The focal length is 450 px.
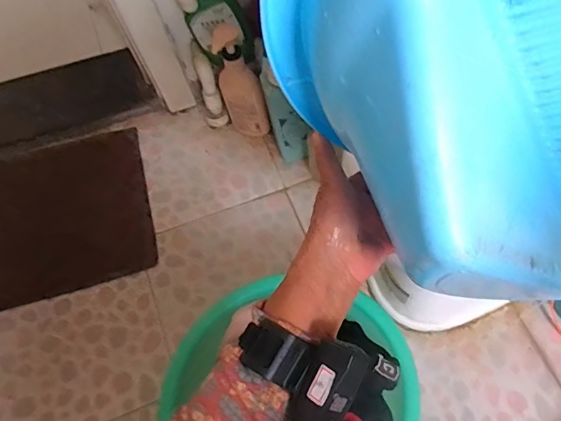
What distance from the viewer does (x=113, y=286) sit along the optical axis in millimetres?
897

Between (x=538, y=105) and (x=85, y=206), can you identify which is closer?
(x=538, y=105)

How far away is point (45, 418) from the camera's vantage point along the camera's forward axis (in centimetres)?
82.3

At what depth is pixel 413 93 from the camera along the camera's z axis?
7.63 inches

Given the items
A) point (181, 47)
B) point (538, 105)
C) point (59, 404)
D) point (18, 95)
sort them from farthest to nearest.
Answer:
point (18, 95) → point (181, 47) → point (59, 404) → point (538, 105)

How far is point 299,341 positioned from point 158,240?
0.650 metres

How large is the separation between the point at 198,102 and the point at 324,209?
2.524 ft

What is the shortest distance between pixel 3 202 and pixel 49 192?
0.298ft

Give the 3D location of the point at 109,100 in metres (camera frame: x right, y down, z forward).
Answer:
(-0.394, -0.259, 1.167)

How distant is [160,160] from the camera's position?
1.019 metres

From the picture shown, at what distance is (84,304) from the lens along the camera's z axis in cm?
89.2

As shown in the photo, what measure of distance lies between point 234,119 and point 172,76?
15.5 cm

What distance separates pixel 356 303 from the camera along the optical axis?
2.291 feet

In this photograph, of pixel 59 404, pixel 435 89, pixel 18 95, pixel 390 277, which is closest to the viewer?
pixel 435 89

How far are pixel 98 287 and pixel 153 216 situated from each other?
164mm

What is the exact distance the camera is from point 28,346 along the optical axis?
0.897 meters

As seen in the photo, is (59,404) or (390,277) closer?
(390,277)

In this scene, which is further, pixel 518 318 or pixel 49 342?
pixel 49 342

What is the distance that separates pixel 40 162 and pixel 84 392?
1.658ft

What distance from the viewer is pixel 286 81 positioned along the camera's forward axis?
0.340 metres

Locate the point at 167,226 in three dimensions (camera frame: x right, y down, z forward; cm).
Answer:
(-21.5, 3.3, 94.4)

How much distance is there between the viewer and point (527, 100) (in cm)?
23.3

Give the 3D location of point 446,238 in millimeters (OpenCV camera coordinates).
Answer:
(80, 14, 204)
